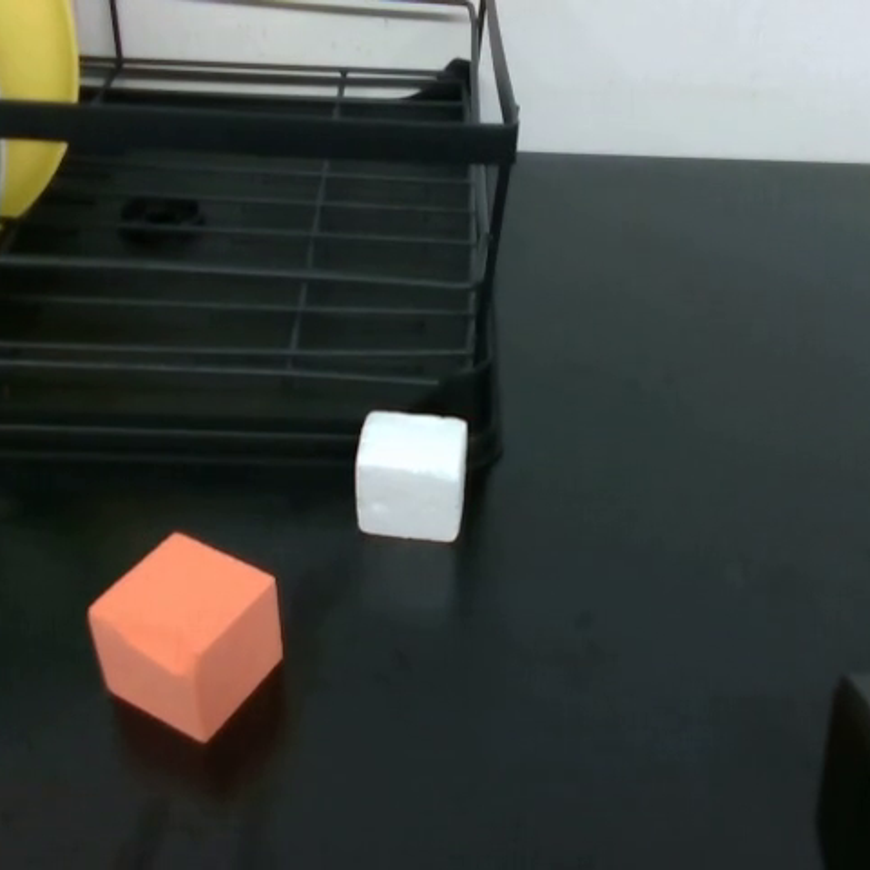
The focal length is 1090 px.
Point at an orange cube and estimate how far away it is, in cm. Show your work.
Pixel: (189, 631)
Edges: (124, 701), (249, 565)
Size in the image = √((249 − 124)² + (701 − 565)²) = 185 px
Actual size ≈ 4.6 cm
Depth = focal length × actual size / size in the image = 1090 × 4.6 / 185 = 27.1 cm
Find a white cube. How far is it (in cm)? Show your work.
Pixel: (414, 475)
Edges: (404, 539), (415, 414)
Size in the image = √((415 − 404)² + (539 − 414)²) = 125 px
Actual size ≈ 3.8 cm
Depth = focal length × actual size / size in the image = 1090 × 3.8 / 125 = 33.1 cm
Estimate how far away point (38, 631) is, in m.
0.288
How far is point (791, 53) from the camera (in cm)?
53.0
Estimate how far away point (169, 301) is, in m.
0.391
